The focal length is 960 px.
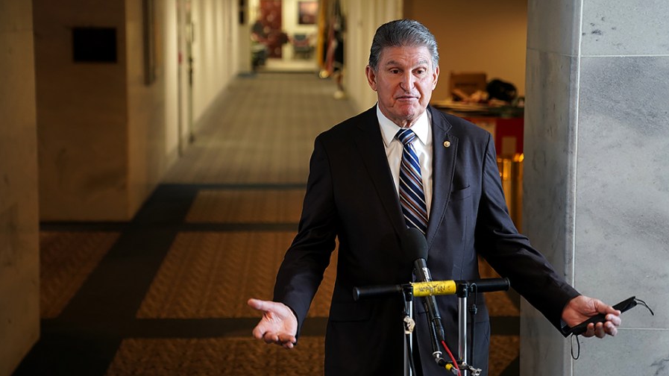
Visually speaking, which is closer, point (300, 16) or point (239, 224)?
point (239, 224)

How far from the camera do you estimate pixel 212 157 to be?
12.4 metres

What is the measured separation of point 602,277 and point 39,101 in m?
6.11

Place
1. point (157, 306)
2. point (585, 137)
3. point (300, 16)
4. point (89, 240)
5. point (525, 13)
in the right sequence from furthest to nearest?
point (300, 16) > point (525, 13) > point (89, 240) > point (157, 306) > point (585, 137)

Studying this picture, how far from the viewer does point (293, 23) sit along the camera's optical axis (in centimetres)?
3894

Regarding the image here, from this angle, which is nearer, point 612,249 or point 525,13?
point 612,249

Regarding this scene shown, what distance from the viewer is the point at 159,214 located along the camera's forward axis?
28.9 feet

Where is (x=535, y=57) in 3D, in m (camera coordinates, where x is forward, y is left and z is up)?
(3.48, -0.73, 0.47)

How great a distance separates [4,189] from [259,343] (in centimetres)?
163

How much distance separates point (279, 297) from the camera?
2.48 meters

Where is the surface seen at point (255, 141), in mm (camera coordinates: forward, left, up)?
(13977, 1155, 681)

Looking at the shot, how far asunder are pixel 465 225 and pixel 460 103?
5.76m

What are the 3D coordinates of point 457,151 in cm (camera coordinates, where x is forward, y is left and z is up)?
(264, -34, 10)

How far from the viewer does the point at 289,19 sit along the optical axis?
1533 inches

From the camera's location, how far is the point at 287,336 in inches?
89.0

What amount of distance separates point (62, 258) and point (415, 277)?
18.3 ft

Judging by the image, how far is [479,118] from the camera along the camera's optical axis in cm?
759

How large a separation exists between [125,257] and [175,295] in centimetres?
114

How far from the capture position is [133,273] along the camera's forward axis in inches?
270

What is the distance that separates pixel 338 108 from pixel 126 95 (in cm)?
1032

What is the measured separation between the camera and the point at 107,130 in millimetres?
8282

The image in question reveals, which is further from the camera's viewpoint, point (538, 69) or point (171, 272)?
point (171, 272)

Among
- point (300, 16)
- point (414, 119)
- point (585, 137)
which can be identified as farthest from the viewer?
point (300, 16)
